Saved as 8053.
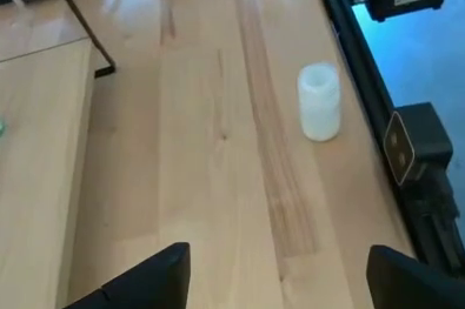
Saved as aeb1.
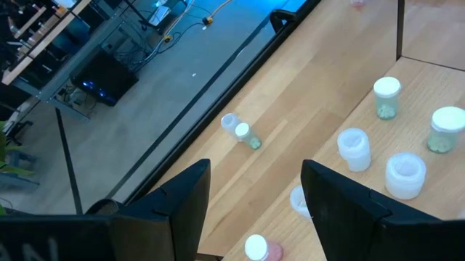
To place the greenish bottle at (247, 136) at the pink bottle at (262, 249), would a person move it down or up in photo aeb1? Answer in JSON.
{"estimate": "down"}

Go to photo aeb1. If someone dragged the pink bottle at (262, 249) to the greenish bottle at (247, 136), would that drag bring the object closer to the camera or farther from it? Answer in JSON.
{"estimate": "farther"}

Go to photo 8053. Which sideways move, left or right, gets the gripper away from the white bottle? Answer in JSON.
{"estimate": "left"}

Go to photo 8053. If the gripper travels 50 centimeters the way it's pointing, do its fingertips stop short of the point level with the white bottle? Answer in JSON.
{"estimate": false}

